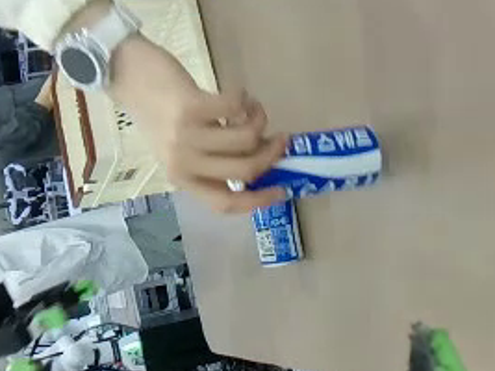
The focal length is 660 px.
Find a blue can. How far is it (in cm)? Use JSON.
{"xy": [325, 160], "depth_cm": 55.4}
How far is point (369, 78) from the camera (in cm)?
58.6
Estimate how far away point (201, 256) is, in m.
1.20
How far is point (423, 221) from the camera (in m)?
0.54
